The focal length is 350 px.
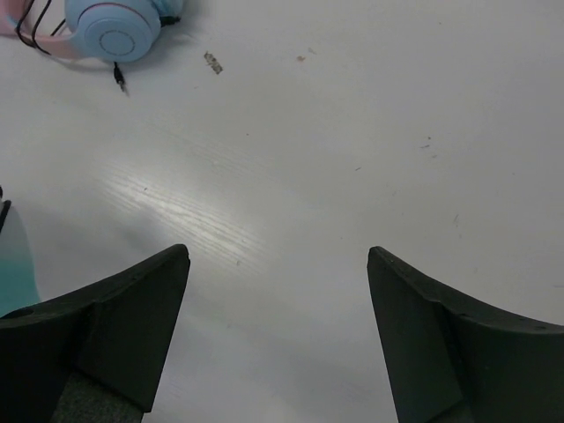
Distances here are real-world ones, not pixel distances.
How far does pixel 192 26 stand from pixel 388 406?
462mm

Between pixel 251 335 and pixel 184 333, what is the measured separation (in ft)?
0.214

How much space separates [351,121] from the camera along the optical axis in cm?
38.6

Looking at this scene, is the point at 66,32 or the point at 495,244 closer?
the point at 495,244

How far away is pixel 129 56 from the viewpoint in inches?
14.55

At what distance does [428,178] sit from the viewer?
37.5cm

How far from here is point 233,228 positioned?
358mm

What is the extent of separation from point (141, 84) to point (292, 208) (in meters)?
0.222

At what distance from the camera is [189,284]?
34.5 cm

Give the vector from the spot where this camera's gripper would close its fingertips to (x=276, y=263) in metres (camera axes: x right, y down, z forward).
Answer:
(-0.008, 0.037, 0.203)

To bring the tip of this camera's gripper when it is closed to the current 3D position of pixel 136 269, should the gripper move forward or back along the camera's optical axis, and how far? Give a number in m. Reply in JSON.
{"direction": "back", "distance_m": 0.038}

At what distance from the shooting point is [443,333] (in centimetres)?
7.5

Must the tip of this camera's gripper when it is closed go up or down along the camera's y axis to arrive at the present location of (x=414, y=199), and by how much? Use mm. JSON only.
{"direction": "up", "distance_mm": 29}

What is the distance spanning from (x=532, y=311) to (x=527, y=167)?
0.155 meters

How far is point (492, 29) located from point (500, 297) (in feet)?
1.044

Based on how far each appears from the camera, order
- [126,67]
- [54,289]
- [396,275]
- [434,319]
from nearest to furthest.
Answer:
[434,319], [396,275], [54,289], [126,67]

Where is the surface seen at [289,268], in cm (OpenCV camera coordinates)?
(0.0, 6.0, 35.1)

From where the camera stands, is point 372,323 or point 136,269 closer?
point 136,269

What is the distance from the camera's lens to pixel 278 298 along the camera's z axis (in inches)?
13.58

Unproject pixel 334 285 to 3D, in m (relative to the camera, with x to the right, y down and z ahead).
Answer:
(0.045, 0.077, 0.349)

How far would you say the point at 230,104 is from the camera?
38.7cm

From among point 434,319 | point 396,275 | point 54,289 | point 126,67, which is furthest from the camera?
point 126,67

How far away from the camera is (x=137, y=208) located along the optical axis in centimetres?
35.9

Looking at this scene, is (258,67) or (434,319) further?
(258,67)

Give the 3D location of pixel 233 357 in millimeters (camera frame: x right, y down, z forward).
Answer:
(-55, 143, 333)

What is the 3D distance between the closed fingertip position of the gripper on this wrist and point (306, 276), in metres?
0.208

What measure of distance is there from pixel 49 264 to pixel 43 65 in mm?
228
